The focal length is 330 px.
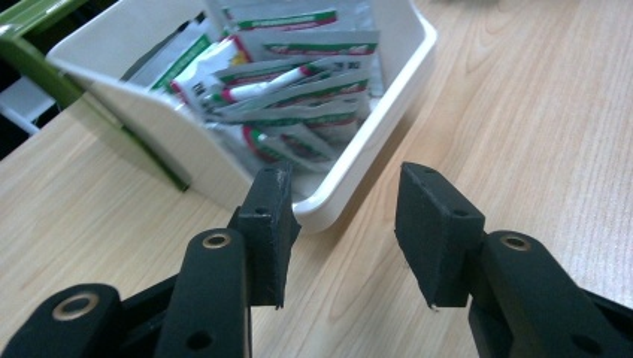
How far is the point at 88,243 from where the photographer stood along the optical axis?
0.248 metres

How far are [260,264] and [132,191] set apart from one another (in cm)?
23.9

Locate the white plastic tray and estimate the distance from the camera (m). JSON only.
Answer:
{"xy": [373, 140], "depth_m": 0.150}

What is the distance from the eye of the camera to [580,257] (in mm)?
138

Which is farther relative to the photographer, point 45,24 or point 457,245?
point 45,24

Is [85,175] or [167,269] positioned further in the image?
[85,175]

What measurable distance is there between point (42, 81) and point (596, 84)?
1.034 ft

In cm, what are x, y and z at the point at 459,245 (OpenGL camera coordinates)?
(3.3, -1.5, -7.4)

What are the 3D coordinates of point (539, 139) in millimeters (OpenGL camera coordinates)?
(123, 22, -177)

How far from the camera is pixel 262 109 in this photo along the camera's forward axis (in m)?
0.160

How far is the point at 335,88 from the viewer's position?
0.156 m

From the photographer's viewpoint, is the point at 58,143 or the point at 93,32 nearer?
the point at 93,32

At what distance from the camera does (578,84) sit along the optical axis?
0.191m

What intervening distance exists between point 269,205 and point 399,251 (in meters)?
0.105

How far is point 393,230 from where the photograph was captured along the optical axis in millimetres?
173

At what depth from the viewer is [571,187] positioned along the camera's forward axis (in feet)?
0.515

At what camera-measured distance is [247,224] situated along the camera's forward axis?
0.076 meters

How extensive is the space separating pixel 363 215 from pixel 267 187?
4.06 inches
